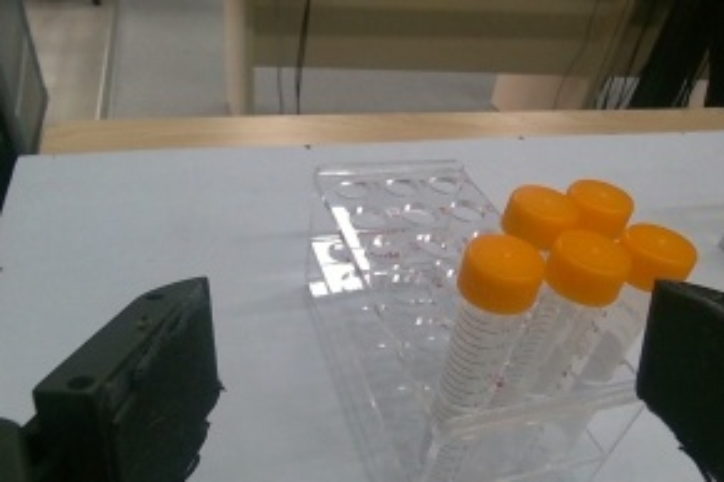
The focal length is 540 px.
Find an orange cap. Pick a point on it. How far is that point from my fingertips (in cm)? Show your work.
Where the fingertips would meet: pixel (420, 309), depth ≈ 11.2 cm
Orange cap: pixel (503, 268), depth ≈ 13.3 cm
Forward = object depth - fingertip depth = 13.3 - 11.2 = 2.1 cm
Right of the fingertips ≈ 2.2 cm
Down from the fingertips ≈ -1.0 cm
Distance = sqrt(forward^2 + right^2 + down^2) = sqrt(2.1^2 + 2.2^2 + (-1.0)^2) = 3.2 cm
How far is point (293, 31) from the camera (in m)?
1.458
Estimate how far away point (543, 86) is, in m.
1.887
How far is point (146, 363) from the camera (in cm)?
7.2
